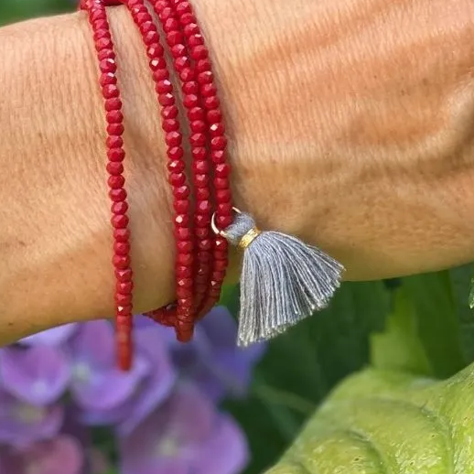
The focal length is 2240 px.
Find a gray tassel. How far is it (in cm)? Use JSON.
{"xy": [278, 280], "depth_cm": 42.4}
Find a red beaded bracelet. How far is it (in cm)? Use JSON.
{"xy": [198, 185], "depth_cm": 42.6}
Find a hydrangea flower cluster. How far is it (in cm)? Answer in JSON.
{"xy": [33, 446], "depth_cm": 51.3}
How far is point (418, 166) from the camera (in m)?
0.424
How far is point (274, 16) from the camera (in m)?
0.428
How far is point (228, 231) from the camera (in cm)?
42.8
